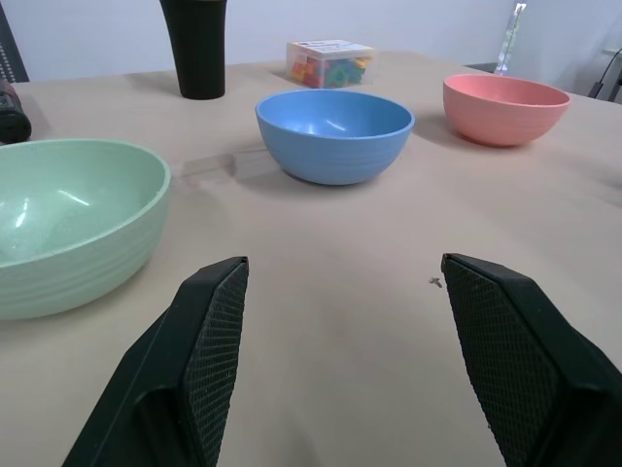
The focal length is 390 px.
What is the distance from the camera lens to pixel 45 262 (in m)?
0.148

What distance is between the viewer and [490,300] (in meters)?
0.078

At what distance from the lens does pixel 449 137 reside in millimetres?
437

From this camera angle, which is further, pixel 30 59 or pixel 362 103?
pixel 30 59

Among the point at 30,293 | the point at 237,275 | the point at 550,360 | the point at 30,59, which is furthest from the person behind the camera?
the point at 30,59

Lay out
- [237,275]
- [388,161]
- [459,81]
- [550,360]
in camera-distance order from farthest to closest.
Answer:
[459,81], [388,161], [237,275], [550,360]

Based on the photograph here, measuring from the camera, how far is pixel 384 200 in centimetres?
30.8

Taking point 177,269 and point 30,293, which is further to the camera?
point 177,269

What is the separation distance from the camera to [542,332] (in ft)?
0.211

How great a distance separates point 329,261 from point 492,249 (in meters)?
0.111

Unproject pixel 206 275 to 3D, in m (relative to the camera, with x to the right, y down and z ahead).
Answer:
(-0.022, 0.009, 0.082)

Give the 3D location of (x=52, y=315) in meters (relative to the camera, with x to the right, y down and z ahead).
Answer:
(-0.133, 0.041, 0.195)

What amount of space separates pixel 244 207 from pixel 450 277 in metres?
0.214

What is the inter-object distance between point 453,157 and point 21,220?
36.3 centimetres

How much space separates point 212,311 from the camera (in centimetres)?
7.2

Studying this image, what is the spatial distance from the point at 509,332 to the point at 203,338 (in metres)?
0.055

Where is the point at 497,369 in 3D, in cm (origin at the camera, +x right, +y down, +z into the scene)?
(3.6, 2.6, 7.5)

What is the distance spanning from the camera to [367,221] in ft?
0.928

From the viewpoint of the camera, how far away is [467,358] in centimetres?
8.9

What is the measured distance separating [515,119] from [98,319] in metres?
0.388

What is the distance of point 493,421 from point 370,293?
0.470 feet

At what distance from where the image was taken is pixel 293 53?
608mm

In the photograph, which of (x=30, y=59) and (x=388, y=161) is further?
(x=30, y=59)
